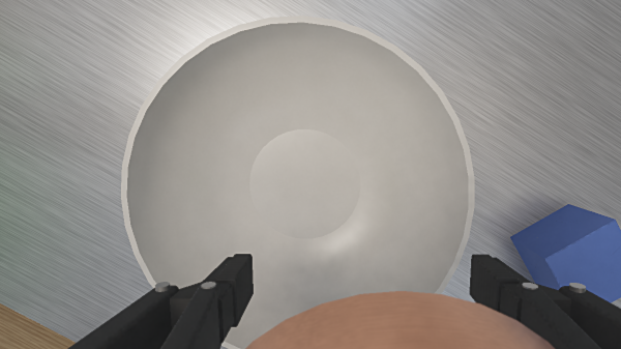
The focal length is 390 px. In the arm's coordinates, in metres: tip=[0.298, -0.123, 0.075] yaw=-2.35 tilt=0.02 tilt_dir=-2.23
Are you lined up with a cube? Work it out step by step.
Cube: pixel (580, 253)
Going straight down, the gripper lands at: (349, 219)
Error right in the picture ≈ 0.129 m
Error up in the picture ≈ -0.009 m
Picture right, in the arm's axes = (cos(yaw), sin(yaw)) = (cos(-2.35), sin(-2.35)) = (-0.703, -0.711)
Picture up, in the arm's axes = (-sin(yaw), cos(yaw)) = (0.711, -0.703)
Move = error right × picture right + error up × picture up = 0.129 × (-0.703, -0.711) + (-0.009) × (0.711, -0.703) = (-0.097, -0.085) m
New position = tip + move = (0.298, -0.123) + (-0.097, -0.085) = (0.201, -0.208) m
Distance to move = √((-0.097)² + (-0.085)²) = 0.129 m
Lined up (within 0.02 m)? 0.129 ≥ 0.02, so no
